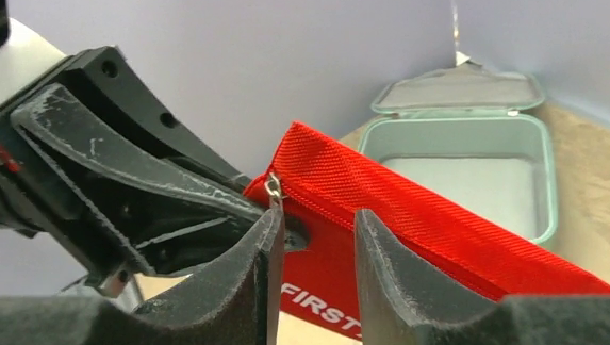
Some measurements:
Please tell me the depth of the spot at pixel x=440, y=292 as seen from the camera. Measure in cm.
Roughly 8.0 cm.
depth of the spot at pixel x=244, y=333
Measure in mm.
I'd say 78 mm.
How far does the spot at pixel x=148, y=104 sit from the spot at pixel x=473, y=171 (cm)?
Roughly 57.0 cm.
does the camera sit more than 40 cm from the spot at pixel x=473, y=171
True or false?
True.
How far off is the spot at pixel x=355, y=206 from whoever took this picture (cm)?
Looks like 16.8 cm.
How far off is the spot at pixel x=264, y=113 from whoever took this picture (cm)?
About 76.5 cm.
